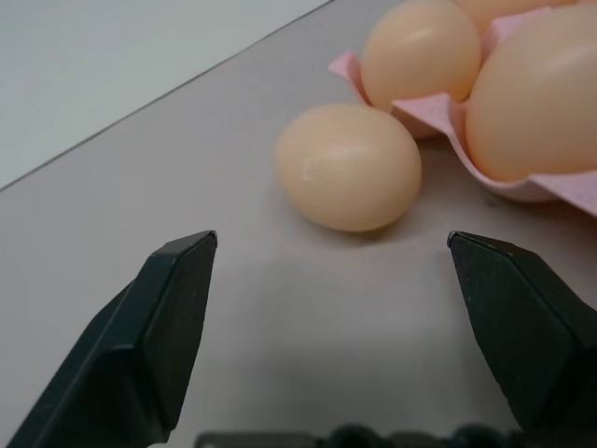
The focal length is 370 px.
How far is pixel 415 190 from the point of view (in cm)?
10.2

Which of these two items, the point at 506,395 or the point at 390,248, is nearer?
the point at 506,395

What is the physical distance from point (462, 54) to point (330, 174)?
5.0 cm

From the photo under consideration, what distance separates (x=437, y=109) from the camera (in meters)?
0.100

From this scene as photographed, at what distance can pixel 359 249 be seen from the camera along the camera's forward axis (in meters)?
0.112

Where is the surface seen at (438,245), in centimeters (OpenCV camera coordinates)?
(4.1, 0.6, 10.8)

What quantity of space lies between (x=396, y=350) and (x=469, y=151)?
0.060 meters

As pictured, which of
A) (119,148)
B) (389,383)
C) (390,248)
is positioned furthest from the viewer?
(119,148)

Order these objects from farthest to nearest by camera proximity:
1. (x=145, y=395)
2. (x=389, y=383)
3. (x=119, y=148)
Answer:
1. (x=119, y=148)
2. (x=389, y=383)
3. (x=145, y=395)

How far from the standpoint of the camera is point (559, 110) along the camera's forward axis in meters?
0.081

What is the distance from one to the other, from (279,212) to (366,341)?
0.051 meters

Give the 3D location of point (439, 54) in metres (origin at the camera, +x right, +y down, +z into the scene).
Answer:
(0.039, -0.047, 0.101)

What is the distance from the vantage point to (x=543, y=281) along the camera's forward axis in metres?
0.068

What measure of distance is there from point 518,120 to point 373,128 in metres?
0.034

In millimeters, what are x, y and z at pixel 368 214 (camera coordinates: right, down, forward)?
(19, -3, 101)

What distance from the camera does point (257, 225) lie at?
0.402 ft

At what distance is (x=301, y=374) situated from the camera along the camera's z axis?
3.63 inches

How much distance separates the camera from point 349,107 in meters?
0.100

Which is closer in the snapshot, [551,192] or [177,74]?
[551,192]

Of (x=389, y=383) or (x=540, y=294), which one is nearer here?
(x=540, y=294)

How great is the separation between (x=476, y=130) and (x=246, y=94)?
108 mm

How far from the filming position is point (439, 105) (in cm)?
10.0
